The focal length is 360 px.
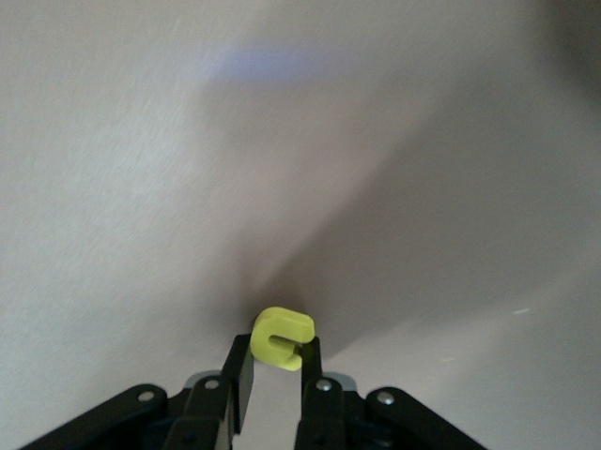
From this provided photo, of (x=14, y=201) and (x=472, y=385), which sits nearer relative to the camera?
(x=14, y=201)

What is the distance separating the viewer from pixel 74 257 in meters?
0.153

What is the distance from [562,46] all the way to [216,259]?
0.516 feet

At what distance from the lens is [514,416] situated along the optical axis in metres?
0.185

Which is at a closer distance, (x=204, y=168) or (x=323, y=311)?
(x=204, y=168)

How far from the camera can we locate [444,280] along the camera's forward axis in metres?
0.161

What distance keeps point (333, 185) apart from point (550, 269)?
106 millimetres

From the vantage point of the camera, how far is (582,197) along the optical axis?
0.496 feet

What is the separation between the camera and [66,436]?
94mm

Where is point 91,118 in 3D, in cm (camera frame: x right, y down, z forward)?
(-8.0, -4.1, 13.7)

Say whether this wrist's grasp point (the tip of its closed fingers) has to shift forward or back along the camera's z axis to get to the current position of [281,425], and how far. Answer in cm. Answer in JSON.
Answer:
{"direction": "forward", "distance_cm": 1.9}

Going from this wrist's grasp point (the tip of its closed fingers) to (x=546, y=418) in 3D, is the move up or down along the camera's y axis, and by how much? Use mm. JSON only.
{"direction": "down", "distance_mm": 40}

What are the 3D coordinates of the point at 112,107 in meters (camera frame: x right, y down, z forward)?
(-0.072, -0.045, 0.136)

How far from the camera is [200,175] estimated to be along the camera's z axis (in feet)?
0.474

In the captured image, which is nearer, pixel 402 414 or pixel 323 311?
pixel 402 414

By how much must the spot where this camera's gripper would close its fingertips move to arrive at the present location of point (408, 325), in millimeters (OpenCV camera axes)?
(60, -14, 4)

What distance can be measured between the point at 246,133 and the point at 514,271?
130 mm

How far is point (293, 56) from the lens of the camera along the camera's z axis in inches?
5.22

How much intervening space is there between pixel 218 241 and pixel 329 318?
61 millimetres

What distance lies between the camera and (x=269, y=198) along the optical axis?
0.148m

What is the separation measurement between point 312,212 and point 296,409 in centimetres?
10.2

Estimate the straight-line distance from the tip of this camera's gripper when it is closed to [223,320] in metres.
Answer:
0.030

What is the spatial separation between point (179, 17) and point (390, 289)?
0.445ft

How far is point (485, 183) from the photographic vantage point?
5.85 inches

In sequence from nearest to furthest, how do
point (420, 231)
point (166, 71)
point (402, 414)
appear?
point (402, 414)
point (166, 71)
point (420, 231)

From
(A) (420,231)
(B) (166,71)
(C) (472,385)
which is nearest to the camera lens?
(B) (166,71)

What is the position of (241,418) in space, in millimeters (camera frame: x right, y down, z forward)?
(-23, 71, 134)
